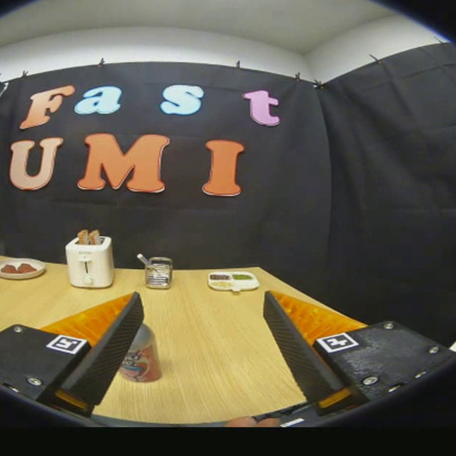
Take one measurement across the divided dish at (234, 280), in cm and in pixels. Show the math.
Real span: about 17.4 cm
Edges: (207, 281), (259, 281)
Apparent span = 259 - 207 = 52 px
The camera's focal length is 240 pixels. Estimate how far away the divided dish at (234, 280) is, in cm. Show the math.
Depth = focal length * real span / apparent span = 240 * 17.4 / 52 = 80.3 cm
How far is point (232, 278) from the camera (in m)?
0.782
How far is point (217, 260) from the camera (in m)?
0.966
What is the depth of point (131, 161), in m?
0.963
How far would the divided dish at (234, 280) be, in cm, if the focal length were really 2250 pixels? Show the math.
Depth = focal length * real span / apparent span = 2250 * 17.4 / 52 = 752.9 cm
